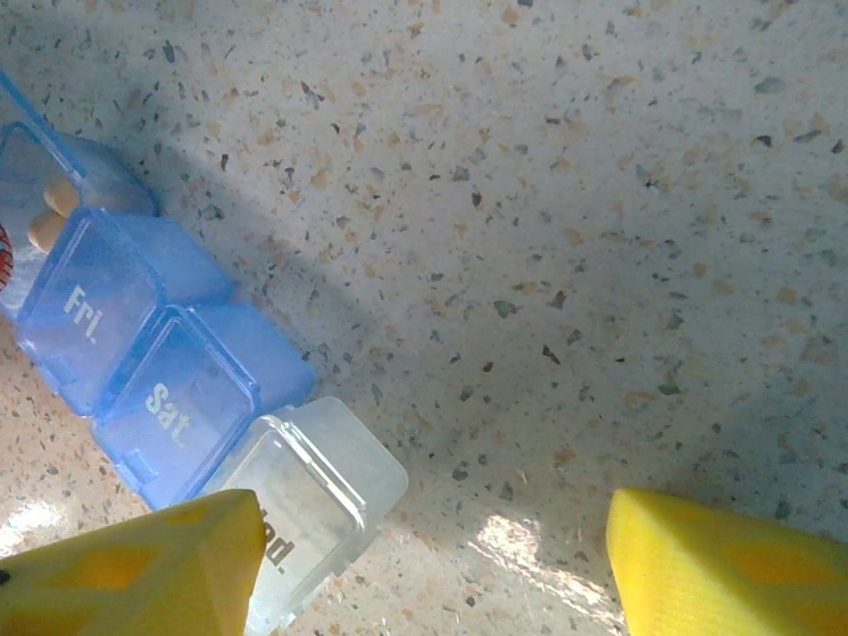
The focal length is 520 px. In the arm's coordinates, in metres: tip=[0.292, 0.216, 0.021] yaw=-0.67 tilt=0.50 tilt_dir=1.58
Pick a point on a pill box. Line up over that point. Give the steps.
Pill box: pixel (115, 268)
Going straight down, the gripper lands at: (453, 489)
Offset right in the image ≈ -0.063 m
Offset up in the image ≈ 0.046 m
Image right, in the arm's axes = (cos(yaw), sin(yaw)) = (cos(-0.67), sin(-0.67)) = (0.784, -0.621)
Image up, in the arm's axes = (-sin(yaw), cos(yaw)) = (0.621, 0.784)
Move = offset right * image right + offset up * image up = -0.063 * (0.784, -0.621) + 0.046 * (0.621, 0.784) = (-0.021, 0.075) m
Goal = tip + move = (0.292, 0.216) + (-0.021, 0.075) = (0.271, 0.291) m
Distance to move = sqrt((-0.021)^2 + 0.075^2) = 0.078 m
Lined up already (within 0.02 m)? 0.078 >= 0.02, so no
